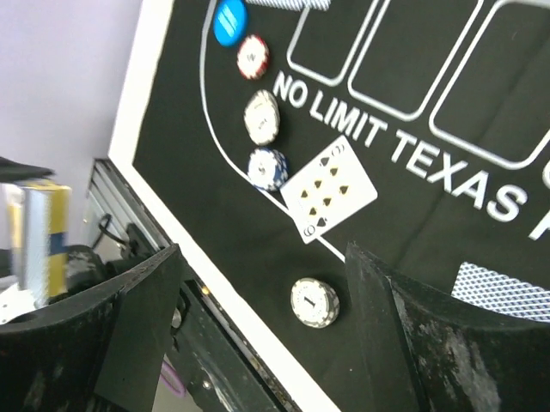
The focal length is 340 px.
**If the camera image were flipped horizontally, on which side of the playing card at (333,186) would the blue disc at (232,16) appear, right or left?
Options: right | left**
right

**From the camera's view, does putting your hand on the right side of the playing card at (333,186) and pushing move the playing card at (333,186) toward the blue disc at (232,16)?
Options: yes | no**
yes

